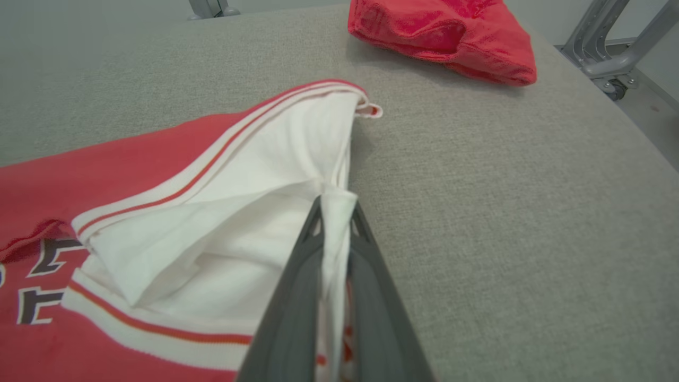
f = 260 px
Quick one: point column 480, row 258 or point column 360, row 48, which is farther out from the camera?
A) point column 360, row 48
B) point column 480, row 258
A)
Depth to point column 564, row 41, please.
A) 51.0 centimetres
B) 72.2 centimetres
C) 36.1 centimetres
B)
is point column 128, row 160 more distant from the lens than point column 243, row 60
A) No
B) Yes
A)
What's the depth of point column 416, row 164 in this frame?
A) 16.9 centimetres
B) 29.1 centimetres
A)
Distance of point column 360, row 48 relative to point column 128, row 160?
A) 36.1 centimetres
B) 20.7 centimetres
B)
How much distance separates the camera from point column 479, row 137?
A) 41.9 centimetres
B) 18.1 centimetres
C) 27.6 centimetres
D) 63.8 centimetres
B)
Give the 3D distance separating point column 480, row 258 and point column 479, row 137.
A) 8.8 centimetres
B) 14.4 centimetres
A)
